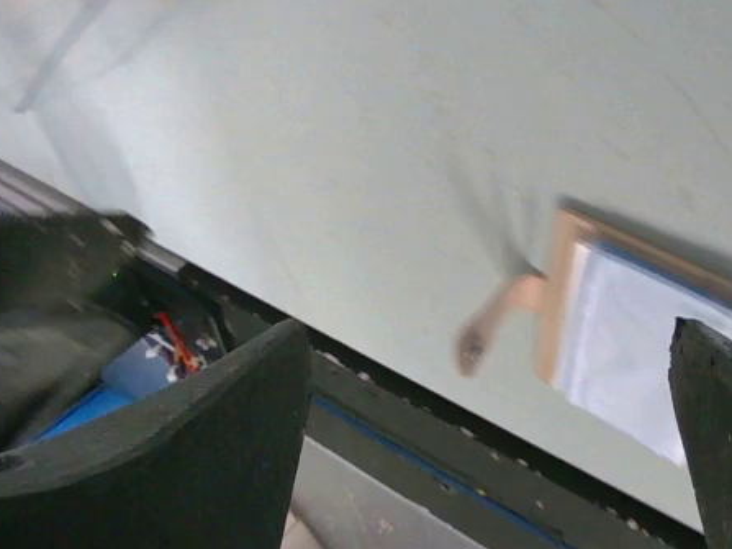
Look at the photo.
What's the z-distance of the point at (444, 258) from the camera?
A) 32.2 cm
B) 70.0 cm
A)
What distance is the point at (97, 161) from the camera at?
A) 51.4 cm
B) 31.0 cm
A)
Which one is more in the foreground, the point at (421, 235) or the point at (456, 376)?
A) the point at (421, 235)
B) the point at (456, 376)
A)
How far apart are the point at (444, 258) and the point at (194, 4) in real space, point to point?
A) 16.1 cm
B) 8.0 cm
A)
For this image, determine the depth of the point at (194, 4).
A) 33.2 cm
B) 51.8 cm
A)
Which is more close to camera, the point at (616, 408) or the point at (107, 258)?
A) the point at (107, 258)
B) the point at (616, 408)
A)
Next, the distance between the point at (616, 408) and the point at (107, 258).
A) 6.4 cm
B) 21.4 cm
C) 11.7 cm
B)
